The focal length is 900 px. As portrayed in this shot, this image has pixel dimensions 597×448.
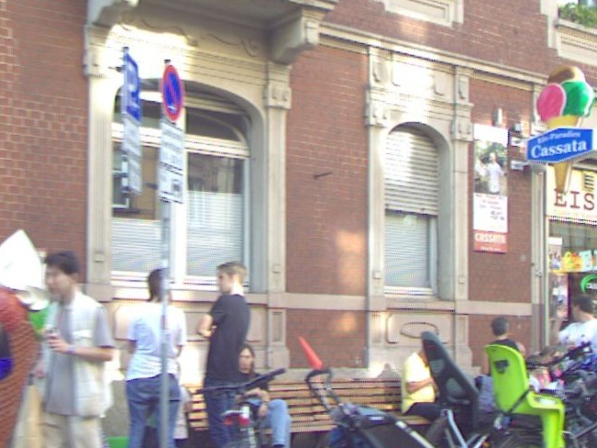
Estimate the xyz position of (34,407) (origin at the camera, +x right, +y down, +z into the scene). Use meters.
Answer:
(-1.63, 1.08, 5.35)

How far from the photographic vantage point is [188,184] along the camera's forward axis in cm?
932

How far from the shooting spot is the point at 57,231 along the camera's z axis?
8.00 meters

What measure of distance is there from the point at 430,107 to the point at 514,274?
239 cm

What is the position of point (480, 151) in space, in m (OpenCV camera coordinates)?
(2.19, -0.85, 11.87)

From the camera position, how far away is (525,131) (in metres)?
12.0

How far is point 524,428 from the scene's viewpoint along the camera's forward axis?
257 inches

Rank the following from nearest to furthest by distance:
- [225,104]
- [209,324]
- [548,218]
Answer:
[209,324] < [225,104] < [548,218]

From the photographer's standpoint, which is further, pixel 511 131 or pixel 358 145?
pixel 511 131

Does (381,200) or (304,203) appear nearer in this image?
(304,203)

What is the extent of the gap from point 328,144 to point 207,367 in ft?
12.6

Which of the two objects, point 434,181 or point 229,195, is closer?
point 229,195

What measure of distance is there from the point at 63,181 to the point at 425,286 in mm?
5049

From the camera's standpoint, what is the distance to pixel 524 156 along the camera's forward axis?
39.5 feet

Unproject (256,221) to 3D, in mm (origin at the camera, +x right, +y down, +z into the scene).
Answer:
(-462, -18, 9565)

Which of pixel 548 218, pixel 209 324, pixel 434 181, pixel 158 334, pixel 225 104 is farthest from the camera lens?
pixel 548 218

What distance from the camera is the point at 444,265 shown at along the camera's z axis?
1130 cm

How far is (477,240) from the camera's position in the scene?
11.7 m

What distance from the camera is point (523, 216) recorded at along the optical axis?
12.3 meters

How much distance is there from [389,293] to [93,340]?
569 cm

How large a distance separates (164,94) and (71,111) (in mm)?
1799

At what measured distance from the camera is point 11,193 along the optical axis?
7.74m

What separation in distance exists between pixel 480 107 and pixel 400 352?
3.55m
